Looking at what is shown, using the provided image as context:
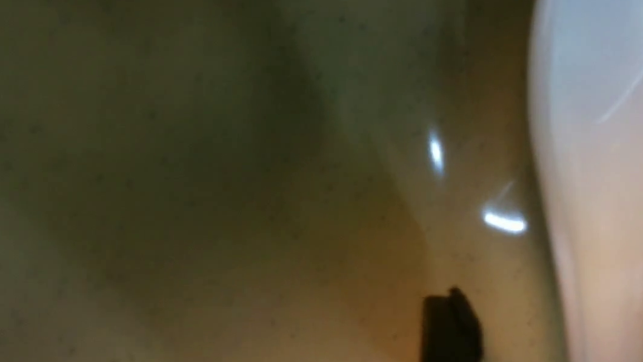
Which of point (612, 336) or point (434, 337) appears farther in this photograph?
point (612, 336)

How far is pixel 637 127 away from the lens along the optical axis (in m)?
0.126

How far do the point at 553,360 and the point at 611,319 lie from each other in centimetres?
2.0

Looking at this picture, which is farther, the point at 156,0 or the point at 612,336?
the point at 612,336

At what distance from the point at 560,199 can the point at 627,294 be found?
0.038 m

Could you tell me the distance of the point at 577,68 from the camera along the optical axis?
11.7 centimetres

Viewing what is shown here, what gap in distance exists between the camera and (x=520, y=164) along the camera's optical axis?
4.83 inches

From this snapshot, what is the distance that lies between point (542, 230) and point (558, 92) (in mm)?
33

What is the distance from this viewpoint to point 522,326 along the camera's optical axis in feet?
0.469

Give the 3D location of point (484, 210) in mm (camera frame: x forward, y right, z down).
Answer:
(126, 38, 7)

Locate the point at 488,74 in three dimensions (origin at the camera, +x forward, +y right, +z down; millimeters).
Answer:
(113, 34, -22)

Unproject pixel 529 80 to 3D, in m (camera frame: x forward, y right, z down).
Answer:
(0.115, 0.044, -0.021)

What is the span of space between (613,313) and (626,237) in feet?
0.070

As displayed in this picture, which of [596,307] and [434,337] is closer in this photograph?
[434,337]

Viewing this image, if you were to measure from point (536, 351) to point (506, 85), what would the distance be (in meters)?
0.077

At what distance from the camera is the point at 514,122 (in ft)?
0.389

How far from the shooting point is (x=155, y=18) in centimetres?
10.3

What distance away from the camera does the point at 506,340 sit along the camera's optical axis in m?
0.144

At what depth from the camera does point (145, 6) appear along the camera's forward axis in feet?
0.333

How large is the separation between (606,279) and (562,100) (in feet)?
0.166

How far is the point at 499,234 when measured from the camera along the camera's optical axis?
12.9cm
